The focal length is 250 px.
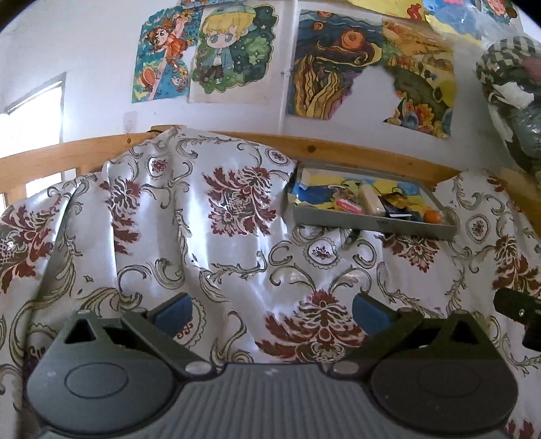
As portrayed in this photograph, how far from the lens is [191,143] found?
1.582 ft

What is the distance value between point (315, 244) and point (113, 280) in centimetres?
31.0

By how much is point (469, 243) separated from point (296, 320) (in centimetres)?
40.2

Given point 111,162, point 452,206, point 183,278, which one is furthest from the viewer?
point 452,206

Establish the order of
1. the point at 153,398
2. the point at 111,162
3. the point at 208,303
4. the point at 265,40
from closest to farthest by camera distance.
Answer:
the point at 153,398 < the point at 208,303 < the point at 111,162 < the point at 265,40

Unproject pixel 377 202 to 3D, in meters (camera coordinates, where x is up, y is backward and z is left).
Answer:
(0.062, -0.461, -0.206)

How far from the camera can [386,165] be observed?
61.2 cm

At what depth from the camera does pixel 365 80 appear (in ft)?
1.927

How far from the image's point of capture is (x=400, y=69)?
1.798ft

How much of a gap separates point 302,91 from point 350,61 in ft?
0.573

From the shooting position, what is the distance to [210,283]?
28.1 cm

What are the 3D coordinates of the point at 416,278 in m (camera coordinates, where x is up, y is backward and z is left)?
(-0.073, -0.364, -0.239)

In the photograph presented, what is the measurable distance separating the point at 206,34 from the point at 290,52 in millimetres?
280

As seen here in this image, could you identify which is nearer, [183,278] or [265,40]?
[183,278]

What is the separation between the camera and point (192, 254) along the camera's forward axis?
320 millimetres

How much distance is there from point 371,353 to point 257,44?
79.8 centimetres

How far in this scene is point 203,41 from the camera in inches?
23.39

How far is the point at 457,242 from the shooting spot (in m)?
0.422

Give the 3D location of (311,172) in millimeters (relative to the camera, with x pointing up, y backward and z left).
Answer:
(163, -637, -101)

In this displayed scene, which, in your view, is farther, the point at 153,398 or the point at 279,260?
the point at 279,260

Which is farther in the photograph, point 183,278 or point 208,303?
point 183,278

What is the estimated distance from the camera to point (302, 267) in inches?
14.91

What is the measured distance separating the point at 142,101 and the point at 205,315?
2.598 ft
